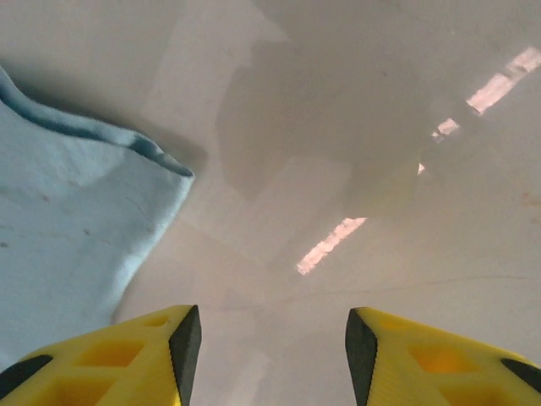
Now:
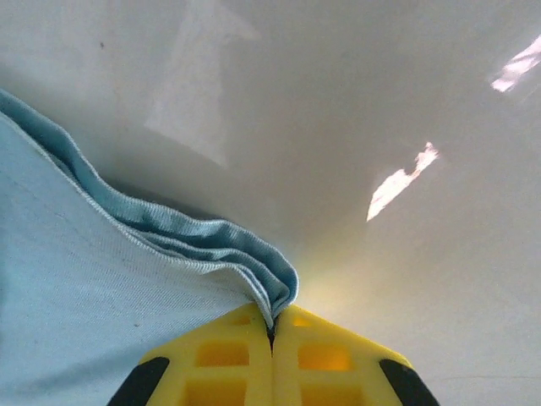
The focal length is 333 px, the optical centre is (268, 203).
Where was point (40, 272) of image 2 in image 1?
out of view
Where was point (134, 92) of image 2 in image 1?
out of view
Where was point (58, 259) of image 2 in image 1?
out of view
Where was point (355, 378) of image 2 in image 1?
on the gripper
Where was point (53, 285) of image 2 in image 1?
out of view
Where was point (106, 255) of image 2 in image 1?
out of view
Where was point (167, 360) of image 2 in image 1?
on the gripper
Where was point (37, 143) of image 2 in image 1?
out of view
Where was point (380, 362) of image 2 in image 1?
on the gripper
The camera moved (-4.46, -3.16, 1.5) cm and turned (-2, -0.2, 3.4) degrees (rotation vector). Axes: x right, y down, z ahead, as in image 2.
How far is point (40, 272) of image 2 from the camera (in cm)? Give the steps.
In image 1: out of view, so can't triangulate
Depth by eye ≈ 9.5 cm
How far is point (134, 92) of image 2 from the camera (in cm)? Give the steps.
In image 1: out of view, so can't triangulate
Depth by eye ≈ 6.4 cm
